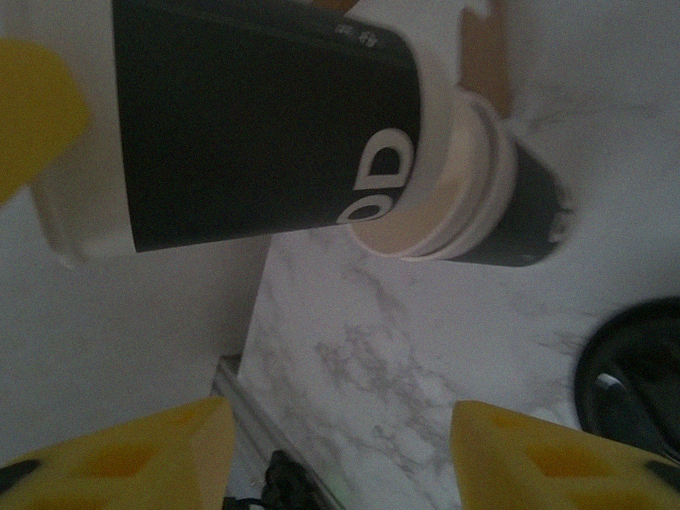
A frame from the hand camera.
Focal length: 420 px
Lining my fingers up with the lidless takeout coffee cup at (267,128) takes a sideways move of 1.9 centimetres left.
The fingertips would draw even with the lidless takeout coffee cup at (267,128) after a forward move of 3.5 centimetres.
